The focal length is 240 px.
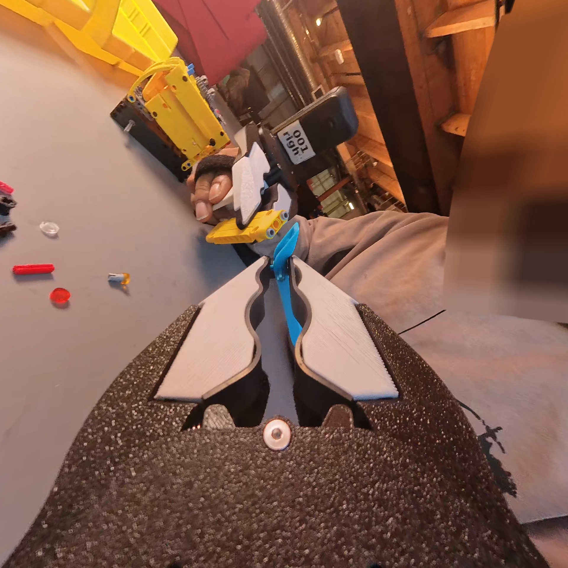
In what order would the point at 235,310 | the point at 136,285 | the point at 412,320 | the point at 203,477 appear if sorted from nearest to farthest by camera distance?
the point at 203,477, the point at 235,310, the point at 136,285, the point at 412,320

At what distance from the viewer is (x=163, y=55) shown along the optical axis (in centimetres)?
45.9

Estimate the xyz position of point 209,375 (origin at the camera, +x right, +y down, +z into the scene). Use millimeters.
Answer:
(-21, 26, 69)

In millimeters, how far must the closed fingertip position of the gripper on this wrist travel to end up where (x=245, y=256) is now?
241

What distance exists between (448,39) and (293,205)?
4645mm

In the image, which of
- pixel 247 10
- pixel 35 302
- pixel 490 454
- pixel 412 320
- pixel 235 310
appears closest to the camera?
pixel 235 310

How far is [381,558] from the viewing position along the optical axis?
1.47 inches

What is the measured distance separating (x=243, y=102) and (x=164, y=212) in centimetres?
453.3

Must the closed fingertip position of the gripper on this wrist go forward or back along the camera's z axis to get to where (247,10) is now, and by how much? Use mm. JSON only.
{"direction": "forward", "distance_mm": 584}

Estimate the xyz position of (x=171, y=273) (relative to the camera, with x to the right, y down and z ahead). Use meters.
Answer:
(-0.104, -0.009, 0.221)

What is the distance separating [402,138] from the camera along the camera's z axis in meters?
3.87

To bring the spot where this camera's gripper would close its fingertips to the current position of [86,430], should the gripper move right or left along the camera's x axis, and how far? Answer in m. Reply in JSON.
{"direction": "left", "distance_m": 0.048}

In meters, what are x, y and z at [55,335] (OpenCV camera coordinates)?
(-0.114, 0.025, 0.119)

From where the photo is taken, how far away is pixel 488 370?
22.3 centimetres

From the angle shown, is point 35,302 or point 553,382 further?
point 553,382

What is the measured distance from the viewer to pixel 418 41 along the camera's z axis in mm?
3033

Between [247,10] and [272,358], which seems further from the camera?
[247,10]

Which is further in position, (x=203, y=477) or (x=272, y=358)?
(x=272, y=358)

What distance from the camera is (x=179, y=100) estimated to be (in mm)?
282

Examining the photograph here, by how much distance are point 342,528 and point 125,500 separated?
0.126 ft

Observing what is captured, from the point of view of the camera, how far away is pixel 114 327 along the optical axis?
0.15 meters

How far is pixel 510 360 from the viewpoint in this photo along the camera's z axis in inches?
8.72

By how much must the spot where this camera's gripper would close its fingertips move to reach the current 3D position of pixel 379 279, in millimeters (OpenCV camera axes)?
(130, 8, 171)

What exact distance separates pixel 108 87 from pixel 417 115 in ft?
15.01

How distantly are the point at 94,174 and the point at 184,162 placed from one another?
15.4 centimetres

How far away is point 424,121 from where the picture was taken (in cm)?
366.2
